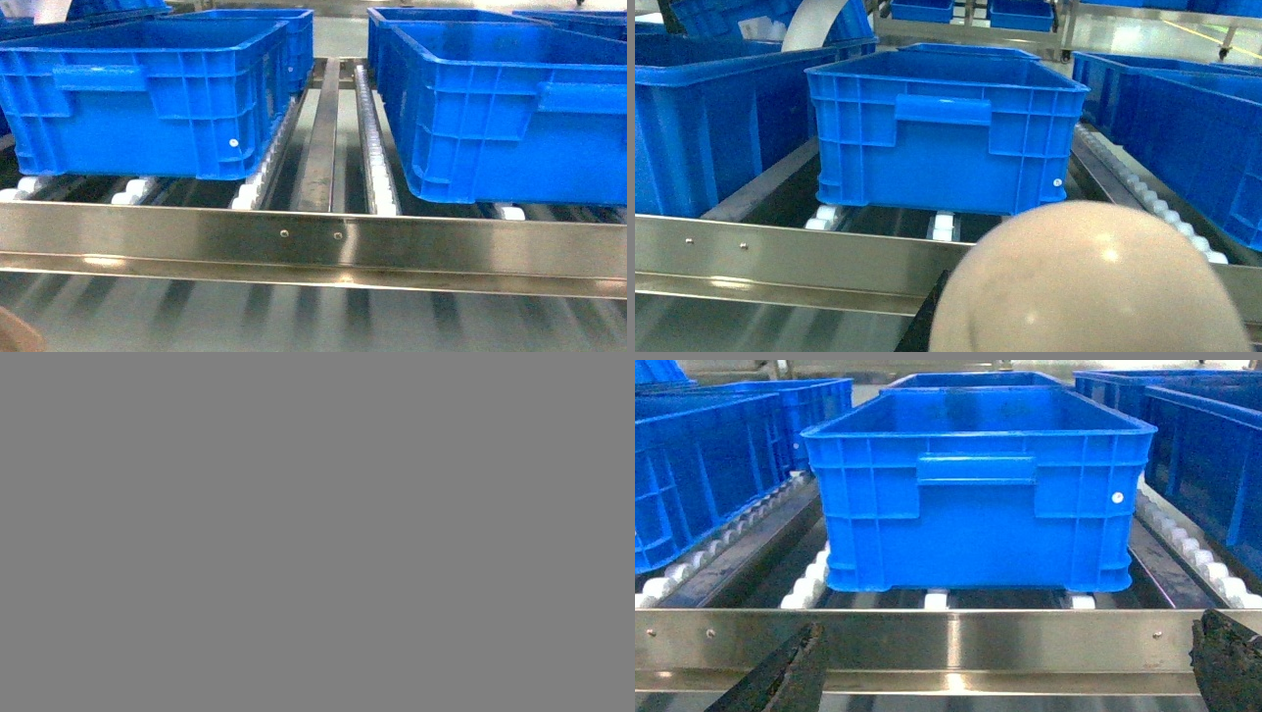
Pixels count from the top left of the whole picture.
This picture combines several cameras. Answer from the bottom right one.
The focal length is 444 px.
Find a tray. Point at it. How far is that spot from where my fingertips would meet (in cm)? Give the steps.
Where the fingertips would meet: at (994, 646), depth ≈ 10.1 cm
Tray: at (977, 488), depth ≈ 40.2 cm
Ahead = object depth - fingertip depth = 40.2 - 10.1 = 30.1 cm
Right of the fingertips ≈ 1.1 cm
Down from the fingertips ≈ -7.6 cm
Distance = sqrt(ahead^2 + right^2 + down^2) = sqrt(30.1^2 + 1.1^2 + (-7.6)^2) = 31.1 cm
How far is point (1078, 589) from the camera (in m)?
0.44
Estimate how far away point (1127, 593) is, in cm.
46.1
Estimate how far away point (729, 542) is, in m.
0.64
